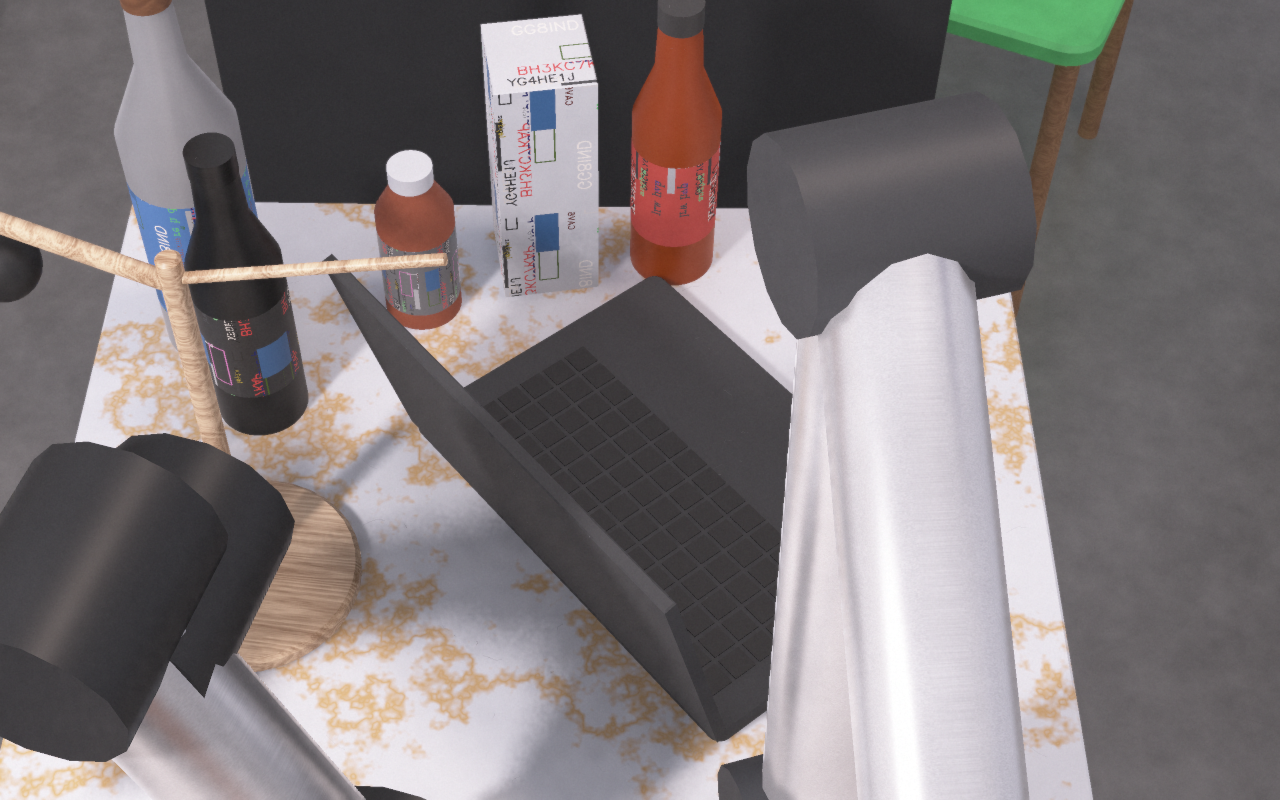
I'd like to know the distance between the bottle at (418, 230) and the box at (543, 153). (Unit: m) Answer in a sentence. The segment joining the bottle at (418, 230) and the box at (543, 153) has a length of 0.10 m.
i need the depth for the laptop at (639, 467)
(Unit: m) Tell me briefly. The laptop at (639, 467) sits 1.24 m from the camera.
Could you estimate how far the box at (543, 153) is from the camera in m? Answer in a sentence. From where the picture was taken, the box at (543, 153) is about 1.24 m away.
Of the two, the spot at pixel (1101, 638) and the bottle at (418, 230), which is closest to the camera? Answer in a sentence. Of the spot at pixel (1101, 638) and the bottle at (418, 230), nearest the camera position is the bottle at (418, 230).
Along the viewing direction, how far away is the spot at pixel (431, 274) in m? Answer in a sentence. As far as I can tell, the spot at pixel (431, 274) is 1.28 m from the camera.
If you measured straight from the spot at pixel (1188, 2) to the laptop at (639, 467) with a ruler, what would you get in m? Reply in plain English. Straight-line distance, the spot at pixel (1188, 2) to the laptop at (639, 467): 1.97 m.
